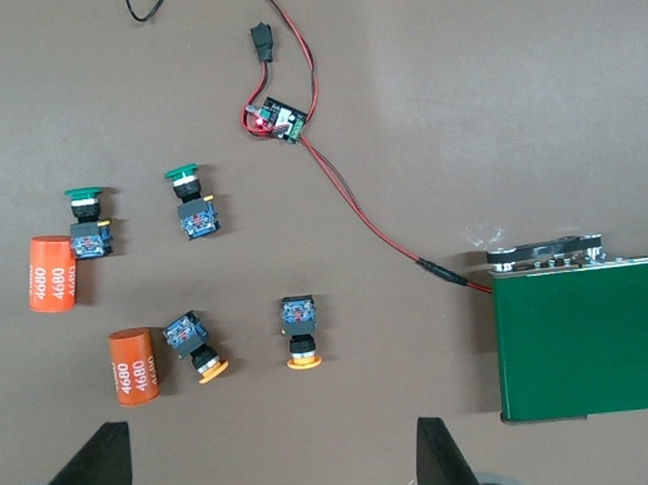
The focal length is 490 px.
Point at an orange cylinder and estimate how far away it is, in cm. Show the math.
Location: (50, 253)
Opposite edges: (52, 236), (52, 311)
Span in pixels = 311 − 236 = 75 px
True span ≈ 8.3 cm
Depth = focal length × true span ÷ span in pixels = 490 × 8.3 ÷ 75 = 54.2 cm
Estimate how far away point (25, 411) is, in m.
0.598
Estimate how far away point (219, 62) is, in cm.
53.2
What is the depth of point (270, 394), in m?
0.575
